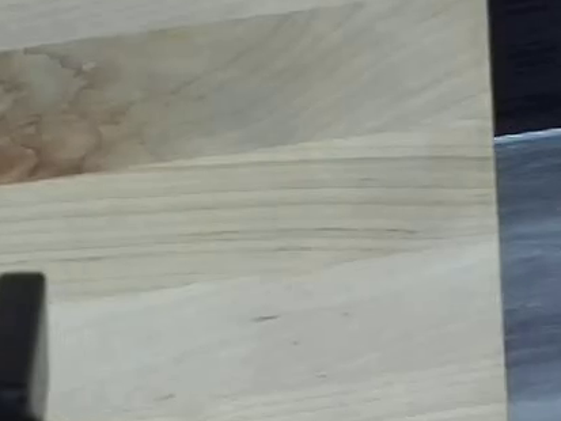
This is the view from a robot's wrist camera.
Q: Can you tell how far the surface at (438, 31) is from the camera?
A: 33.6 centimeters
Q: Work out whether the surface at (314, 64) or the surface at (522, 323) is the more distant one.
A: The surface at (522, 323)
Q: In this picture, how far from the camera is the surface at (230, 86)?
A: 32.5 centimeters
Q: What is the distance between the camera and the surface at (132, 135)?
A: 32.1 centimeters
